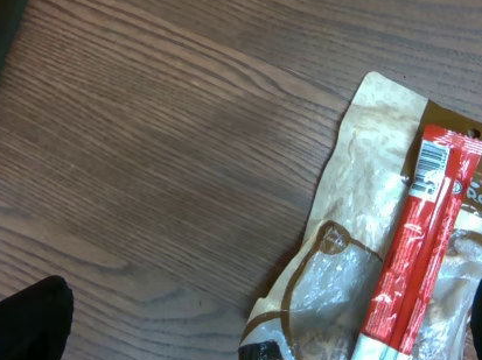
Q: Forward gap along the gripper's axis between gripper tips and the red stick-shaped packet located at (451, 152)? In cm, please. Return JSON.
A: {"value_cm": 12.3}
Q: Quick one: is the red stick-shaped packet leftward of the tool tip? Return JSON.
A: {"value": false}
